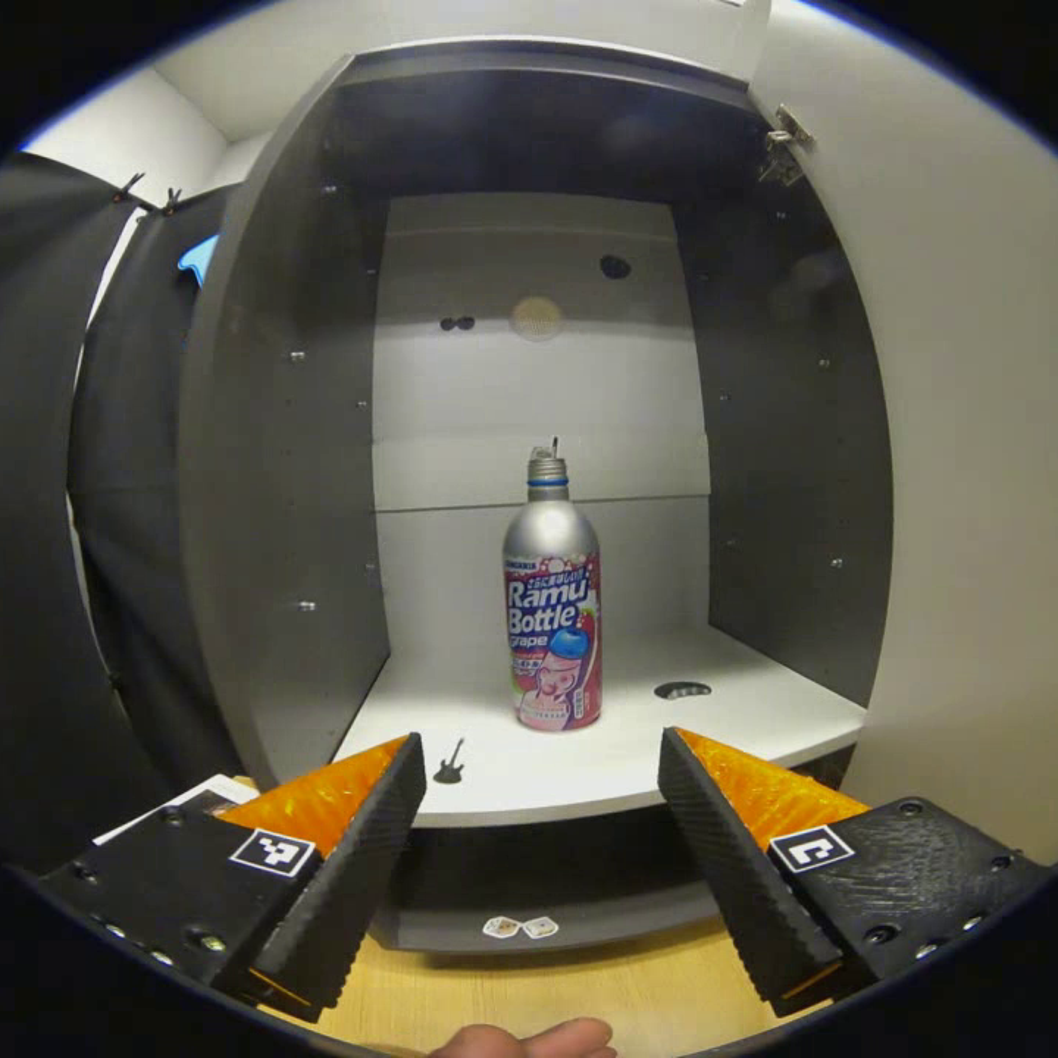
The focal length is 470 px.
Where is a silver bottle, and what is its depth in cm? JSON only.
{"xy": [551, 603], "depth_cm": 28.3}
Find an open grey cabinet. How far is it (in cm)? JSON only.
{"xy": [275, 487], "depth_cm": 21.8}
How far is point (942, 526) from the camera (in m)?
0.187
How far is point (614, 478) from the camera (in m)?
0.471
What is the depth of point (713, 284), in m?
0.414
